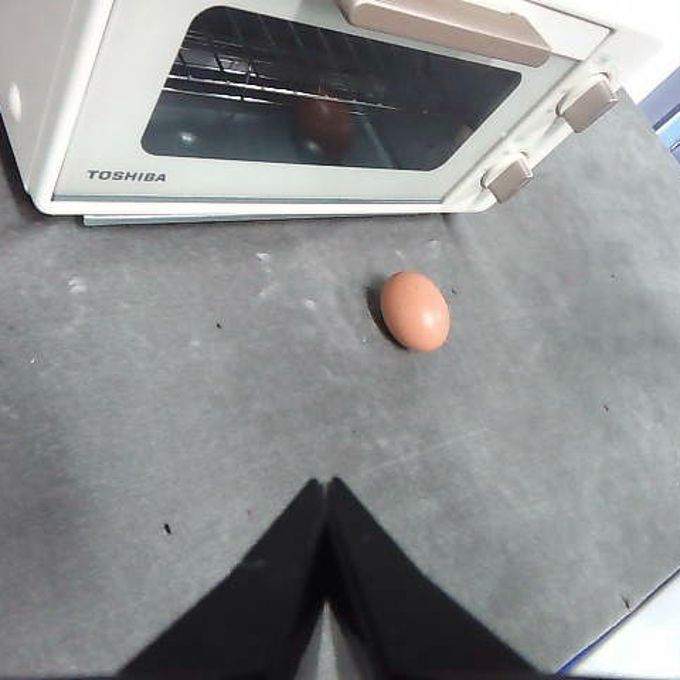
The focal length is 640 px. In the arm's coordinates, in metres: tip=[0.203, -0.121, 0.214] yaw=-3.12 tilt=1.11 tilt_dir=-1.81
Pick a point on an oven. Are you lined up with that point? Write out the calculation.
Oven: pixel (61, 99)
Where the gripper would land, going straight down: below the image
Error right in the image ≈ -0.085 m
Error up in the image ≈ 0.195 m
Image right, in the arm's axes = (cos(yaw), sin(yaw)) = (cos(-3.12), sin(-3.12)) = (-1.000, -0.022)
Image up, in the arm's axes = (-sin(yaw), cos(yaw)) = (0.022, -1.000)
Move = error right × image right + error up × image up = -0.085 × (-1.000, -0.022) + 0.195 × (0.022, -1.000) = (0.089, -0.193) m
New position = tip + move = (0.203, -0.121) + (0.089, -0.193) = (0.292, -0.314) m
Length of the move = √(0.089² + (-0.193)²) = 0.213 m
Lined up (within 0.02 m)? 0.213 ≥ 0.02, so no
